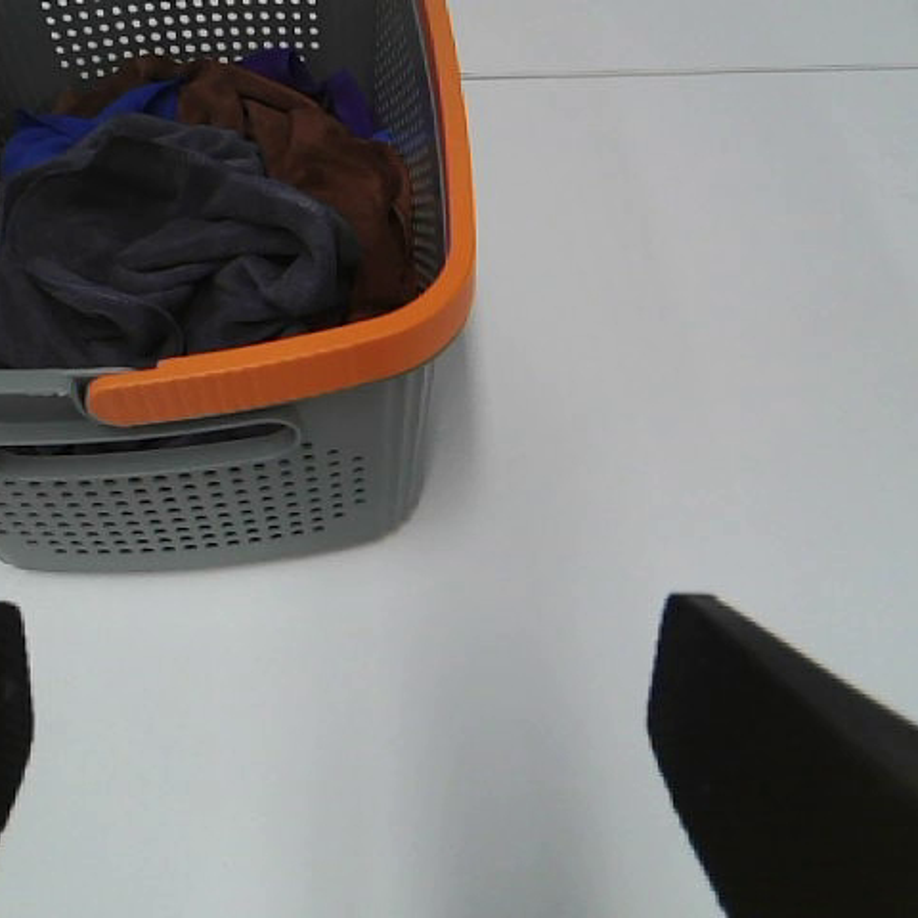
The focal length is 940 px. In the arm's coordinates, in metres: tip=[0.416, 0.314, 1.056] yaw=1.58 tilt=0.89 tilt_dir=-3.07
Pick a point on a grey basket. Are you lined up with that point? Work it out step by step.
Grey basket: at (209, 507)
Spot straight below the gripper: (379, 874)
Offset right in the image ≈ -0.069 m
Offset up in the image ≈ 0.133 m
Image right, in the arm's axes = (cos(yaw), sin(yaw)) = (cos(1.58), sin(1.58)) = (-0.009, 1.000)
Image up, in the arm's axes = (-sin(yaw), cos(yaw)) = (-1.000, -0.009)
Move = offset right × image right + offset up × image up = -0.069 × (-0.009, 1.000) + 0.133 × (-1.000, -0.009) = (-0.132, -0.070) m
Target = tip + move = (0.416, 0.314) + (-0.132, -0.070) = (0.284, 0.244) m
Distance to move = √((-0.132)² + (-0.070)²) = 0.149 m
Lined up (within 0.02 m)? 0.149 ≥ 0.02, so no
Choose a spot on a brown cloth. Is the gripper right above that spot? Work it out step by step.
Brown cloth: at (303, 146)
Spot straight below the gripper: (379, 874)
Offset right in the image ≈ -0.035 m
Offset up in the image ≈ 0.353 m
Image right, in the arm's axes = (cos(yaw), sin(yaw)) = (cos(1.58), sin(1.58)) = (-0.009, 1.000)
Image up, in the arm's axes = (-sin(yaw), cos(yaw)) = (-1.000, -0.009)
Move = offset right × image right + offset up × image up = -0.035 × (-0.009, 1.000) + 0.353 × (-1.000, -0.009) = (-0.353, -0.038) m
Target = tip + move = (0.416, 0.314) + (-0.353, -0.038) = (0.063, 0.276) m
Distance to move = √((-0.353)² + (-0.038)²) = 0.355 m
Lined up (within 0.02 m)? 0.355 ≥ 0.02, so no
